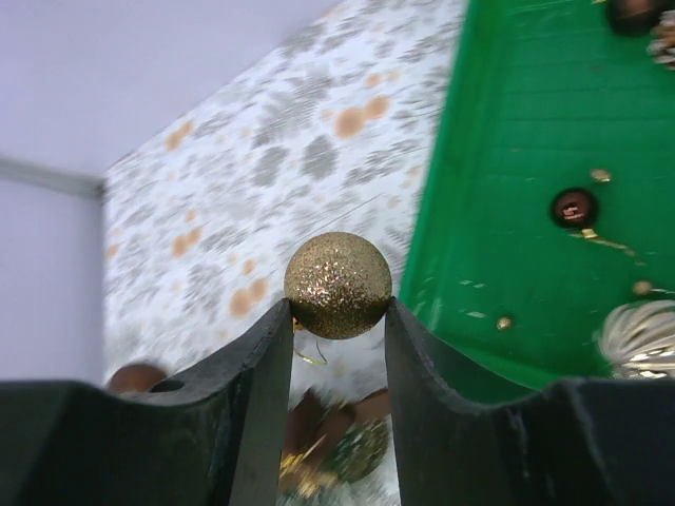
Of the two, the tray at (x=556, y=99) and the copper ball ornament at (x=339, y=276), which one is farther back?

The tray sits farther back.

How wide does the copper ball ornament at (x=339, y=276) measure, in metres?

Just about 0.034 m.

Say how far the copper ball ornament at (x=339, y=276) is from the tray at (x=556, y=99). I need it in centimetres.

I'd say 35.2 cm.

